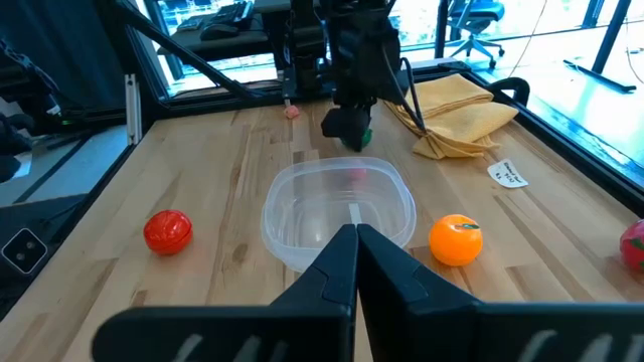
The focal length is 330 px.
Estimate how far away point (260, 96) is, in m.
0.745
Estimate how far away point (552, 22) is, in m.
3.484
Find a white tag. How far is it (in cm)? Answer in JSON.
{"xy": [504, 172], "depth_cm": 47.2}
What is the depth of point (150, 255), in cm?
39.9
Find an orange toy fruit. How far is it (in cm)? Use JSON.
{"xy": [455, 234], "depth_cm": 32.9}
